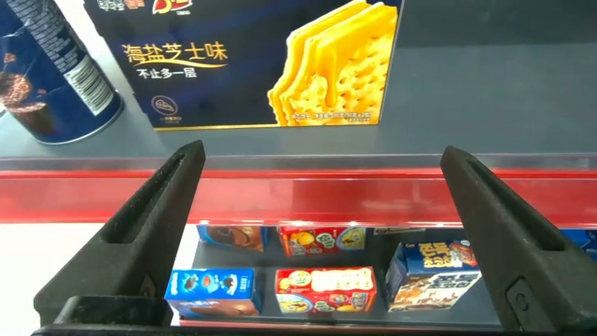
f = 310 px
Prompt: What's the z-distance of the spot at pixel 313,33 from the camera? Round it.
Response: 16 cm.

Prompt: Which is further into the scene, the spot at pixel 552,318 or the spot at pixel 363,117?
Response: The spot at pixel 363,117.

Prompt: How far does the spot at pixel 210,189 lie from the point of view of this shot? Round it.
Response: 21 cm.

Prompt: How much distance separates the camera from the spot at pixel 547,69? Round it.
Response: 24 cm.

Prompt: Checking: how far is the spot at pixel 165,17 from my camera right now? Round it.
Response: 16 cm.

